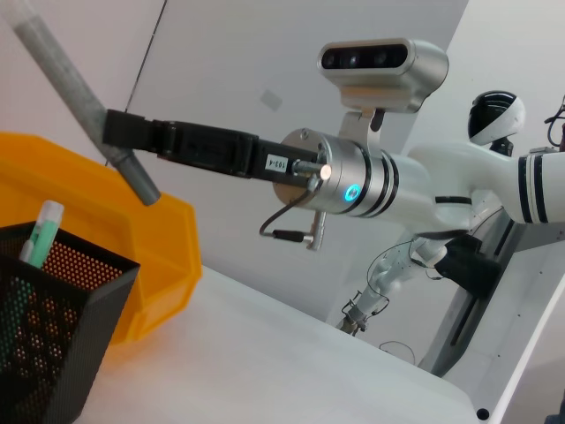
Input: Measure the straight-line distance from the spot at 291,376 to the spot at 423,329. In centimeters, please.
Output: It's about 189.6 centimeters.
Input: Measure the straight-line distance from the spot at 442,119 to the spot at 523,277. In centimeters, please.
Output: It's about 83.1 centimeters.
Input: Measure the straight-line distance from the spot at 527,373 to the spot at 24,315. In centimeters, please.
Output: It's about 282.6 centimeters.
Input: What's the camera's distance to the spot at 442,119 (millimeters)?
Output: Approximately 2381 millimeters.
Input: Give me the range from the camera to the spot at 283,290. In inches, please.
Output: Close to 32.0 inches.
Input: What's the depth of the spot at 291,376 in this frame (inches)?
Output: About 21.1 inches.
